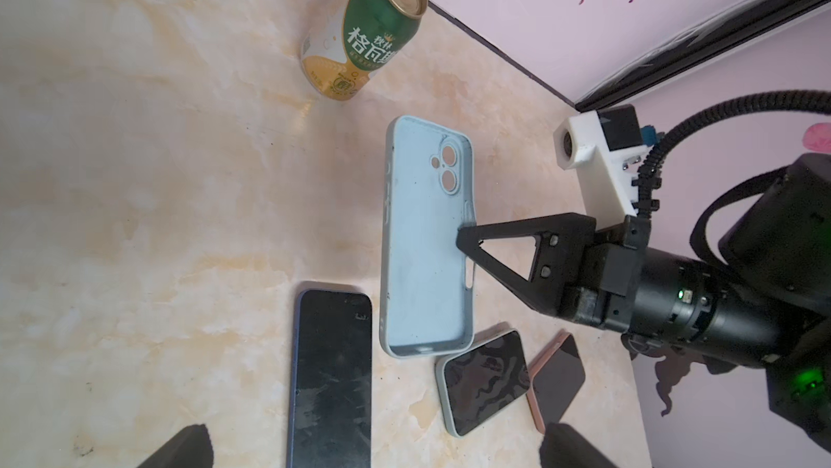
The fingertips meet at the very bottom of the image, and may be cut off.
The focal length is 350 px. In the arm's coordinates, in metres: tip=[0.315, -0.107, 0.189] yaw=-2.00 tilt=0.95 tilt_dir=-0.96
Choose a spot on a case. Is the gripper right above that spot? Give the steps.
Case: pixel (426, 308)
Where the gripper would land: (217, 401)
Offset right in the picture ≈ 0.110 m
Offset up in the picture ≈ 0.056 m
Picture right, in the arm's axes = (cos(yaw), sin(yaw)) = (cos(-2.00), sin(-2.00)) = (-0.416, -0.909)
Picture up, in the arm's axes = (-sin(yaw), cos(yaw)) = (0.909, -0.416)
Move = offset right · picture right + offset up · picture up = 0.110 · (-0.416, -0.909) + 0.056 · (0.909, -0.416) = (0.005, -0.123) m
New position = tip + move = (0.315, -0.107) + (0.005, -0.123) = (0.320, -0.230) m
Distance to move = √(0.005² + (-0.123)²) = 0.123 m
Lined up (within 0.02 m)? 0.123 ≥ 0.02, so no
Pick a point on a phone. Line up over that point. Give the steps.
Phone: pixel (332, 341)
Where the gripper would land: (217, 401)
Offset right in the picture ≈ 0.083 m
Offset up in the picture ≈ 0.039 m
Picture right, in the arm's axes = (cos(yaw), sin(yaw)) = (cos(-2.00), sin(-2.00)) = (-0.416, -0.909)
Picture up, in the arm's axes = (-sin(yaw), cos(yaw)) = (0.909, -0.416)
Move = offset right · picture right + offset up · picture up = 0.083 · (-0.416, -0.909) + 0.039 · (0.909, -0.416) = (0.001, -0.092) m
New position = tip + move = (0.315, -0.107) + (0.001, -0.092) = (0.316, -0.199) m
Distance to move = √(0.001² + (-0.092)²) = 0.092 m
Lined up before moving (within 0.02 m)? 0.092 ≥ 0.02, so no
